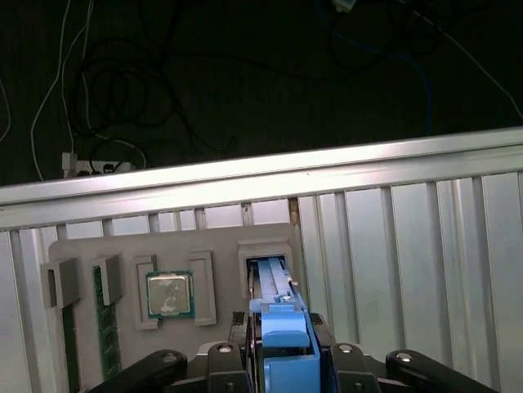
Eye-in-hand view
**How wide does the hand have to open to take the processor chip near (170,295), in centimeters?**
3.6

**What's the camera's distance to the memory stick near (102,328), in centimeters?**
24.8

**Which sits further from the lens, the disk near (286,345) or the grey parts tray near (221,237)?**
grey parts tray

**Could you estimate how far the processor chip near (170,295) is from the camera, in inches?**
10.1

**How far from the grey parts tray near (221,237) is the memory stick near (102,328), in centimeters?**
11.5

